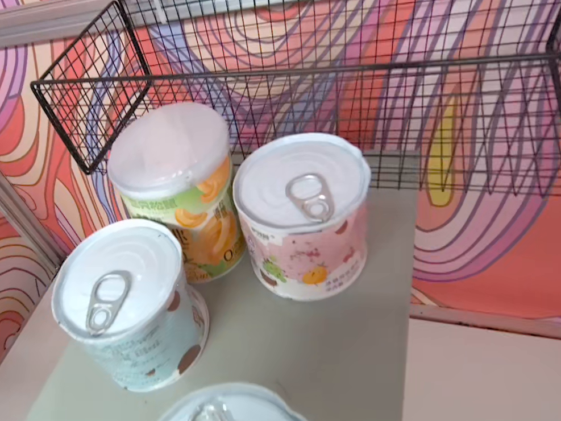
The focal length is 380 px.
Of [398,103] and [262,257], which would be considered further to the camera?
[398,103]

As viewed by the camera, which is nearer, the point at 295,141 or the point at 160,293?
the point at 160,293

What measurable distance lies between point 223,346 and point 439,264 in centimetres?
44.2

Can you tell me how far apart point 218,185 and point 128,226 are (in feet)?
0.195

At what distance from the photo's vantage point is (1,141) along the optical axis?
2.000 feet

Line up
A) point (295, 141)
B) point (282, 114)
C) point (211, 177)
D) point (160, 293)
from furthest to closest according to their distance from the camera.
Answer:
point (282, 114)
point (295, 141)
point (211, 177)
point (160, 293)

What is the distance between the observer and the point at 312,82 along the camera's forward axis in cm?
45.1

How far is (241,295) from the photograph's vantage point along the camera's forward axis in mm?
249

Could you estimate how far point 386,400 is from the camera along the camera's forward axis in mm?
197

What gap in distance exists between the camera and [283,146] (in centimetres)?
24.6

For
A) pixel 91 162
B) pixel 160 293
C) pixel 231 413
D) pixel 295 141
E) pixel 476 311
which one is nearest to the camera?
pixel 231 413

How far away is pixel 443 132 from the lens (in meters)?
0.464

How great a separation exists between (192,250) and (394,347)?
127 mm

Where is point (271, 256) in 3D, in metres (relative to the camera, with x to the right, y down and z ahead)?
(-0.007, 0.025, 0.219)

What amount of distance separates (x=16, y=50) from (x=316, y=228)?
527 millimetres

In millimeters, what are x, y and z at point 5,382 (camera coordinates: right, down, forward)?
(-502, 294, 596)

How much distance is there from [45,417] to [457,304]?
1.936 feet

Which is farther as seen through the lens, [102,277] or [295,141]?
[295,141]

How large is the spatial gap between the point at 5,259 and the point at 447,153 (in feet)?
2.598

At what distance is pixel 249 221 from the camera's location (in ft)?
0.689

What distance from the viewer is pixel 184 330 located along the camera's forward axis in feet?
0.652

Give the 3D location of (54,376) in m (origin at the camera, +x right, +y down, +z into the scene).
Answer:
(-0.148, 0.102, 0.220)

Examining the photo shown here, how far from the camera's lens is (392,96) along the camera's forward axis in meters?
0.447
